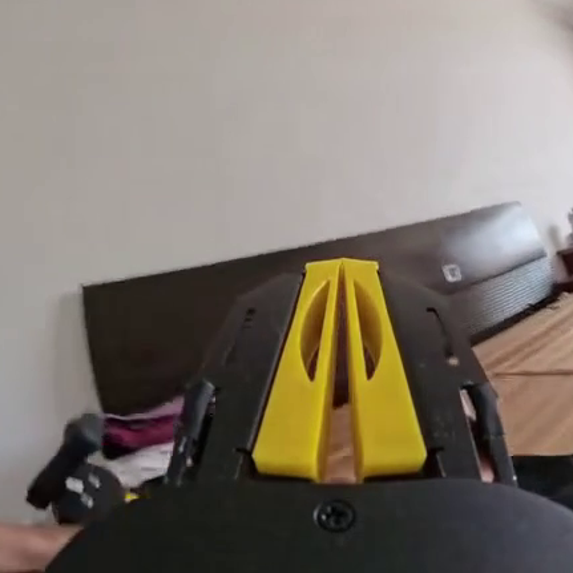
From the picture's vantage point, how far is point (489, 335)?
1745 millimetres

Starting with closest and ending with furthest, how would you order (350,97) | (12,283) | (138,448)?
(138,448)
(12,283)
(350,97)

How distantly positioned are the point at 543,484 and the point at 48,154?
2.062 metres

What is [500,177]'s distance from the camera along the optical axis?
2136mm

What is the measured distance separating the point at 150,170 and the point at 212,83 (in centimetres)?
57.8

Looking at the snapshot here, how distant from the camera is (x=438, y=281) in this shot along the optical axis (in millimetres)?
1768

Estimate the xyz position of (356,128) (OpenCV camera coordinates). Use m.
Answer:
(0.377, -0.860, 1.909)

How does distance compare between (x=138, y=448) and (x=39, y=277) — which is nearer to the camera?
(x=138, y=448)

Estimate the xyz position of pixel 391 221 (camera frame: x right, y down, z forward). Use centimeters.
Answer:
(54.3, -33.1, 187.7)

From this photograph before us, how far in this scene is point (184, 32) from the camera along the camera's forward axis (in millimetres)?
1749

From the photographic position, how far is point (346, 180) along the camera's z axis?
1.847 meters

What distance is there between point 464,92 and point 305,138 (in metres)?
1.324

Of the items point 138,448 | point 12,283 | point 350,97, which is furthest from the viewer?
point 350,97

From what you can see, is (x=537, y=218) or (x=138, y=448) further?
(x=537, y=218)

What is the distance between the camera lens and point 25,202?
4.861 ft

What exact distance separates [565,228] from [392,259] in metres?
1.630

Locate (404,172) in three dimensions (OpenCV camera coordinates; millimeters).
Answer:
(651, -623, 1940)

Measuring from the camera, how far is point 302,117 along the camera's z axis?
1.843m

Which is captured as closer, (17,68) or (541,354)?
(541,354)

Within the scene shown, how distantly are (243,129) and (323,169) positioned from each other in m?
0.451

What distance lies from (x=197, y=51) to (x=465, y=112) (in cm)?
176.8

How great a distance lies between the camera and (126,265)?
1564 millimetres

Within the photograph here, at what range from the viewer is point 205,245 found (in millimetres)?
1651
